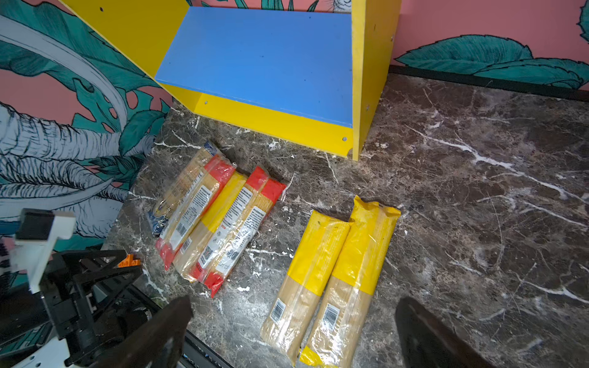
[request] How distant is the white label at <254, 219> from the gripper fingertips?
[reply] About 37.8 centimeters.
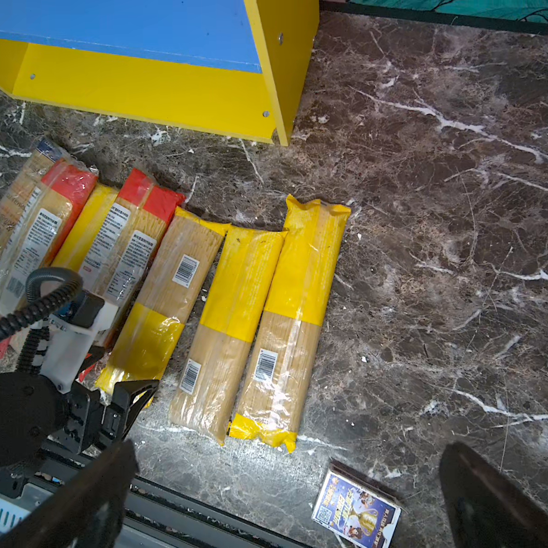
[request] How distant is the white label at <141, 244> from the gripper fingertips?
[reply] About 41.3 centimeters.
